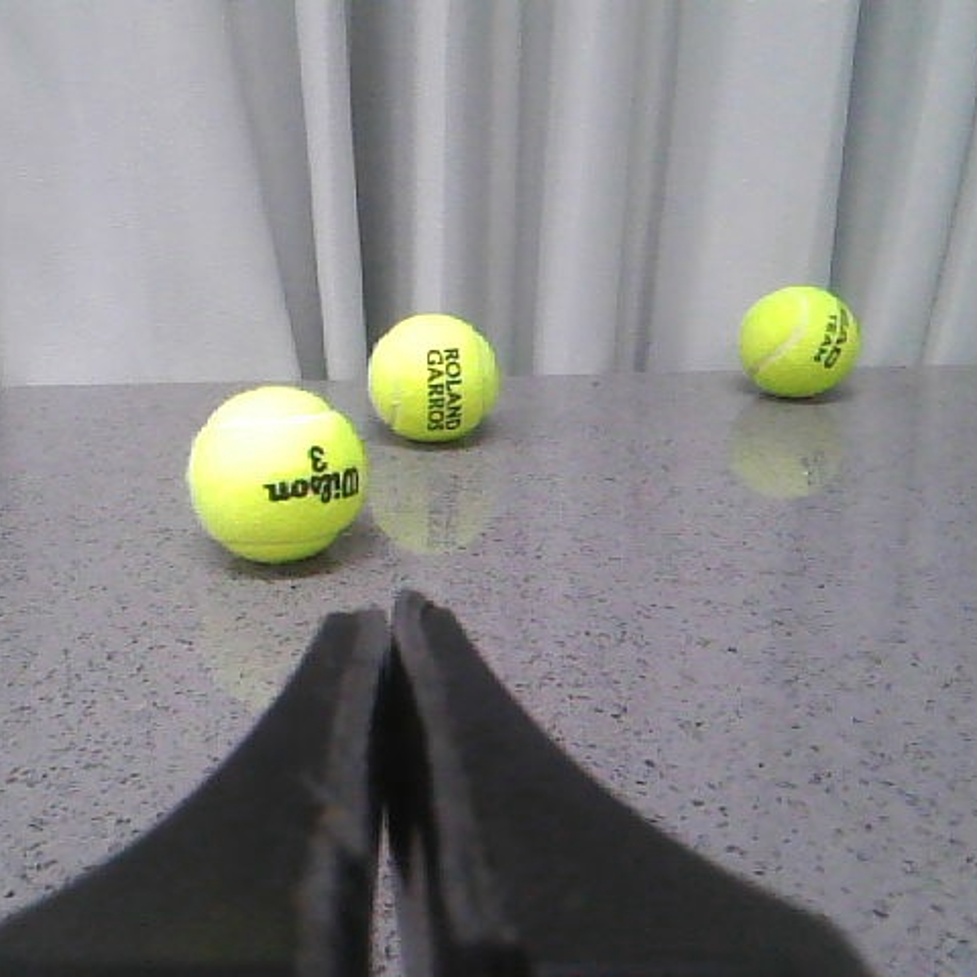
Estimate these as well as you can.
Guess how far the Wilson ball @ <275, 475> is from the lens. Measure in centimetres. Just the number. 36.2
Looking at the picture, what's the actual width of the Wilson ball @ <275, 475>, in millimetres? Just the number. 69
